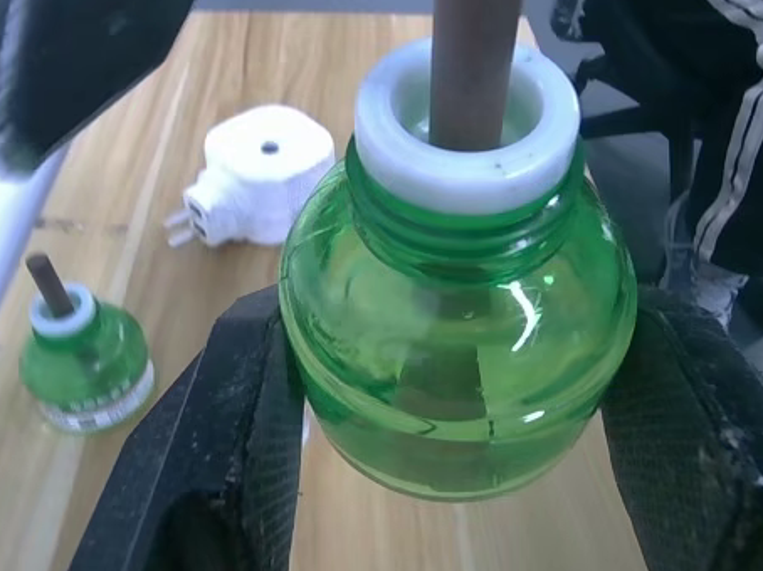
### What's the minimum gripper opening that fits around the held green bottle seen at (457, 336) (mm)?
Somewhere near 39 millimetres.

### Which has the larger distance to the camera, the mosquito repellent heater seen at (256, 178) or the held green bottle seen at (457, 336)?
It's the mosquito repellent heater.

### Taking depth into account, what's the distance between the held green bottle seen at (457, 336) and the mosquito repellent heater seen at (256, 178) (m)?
The distance is about 0.236 metres.

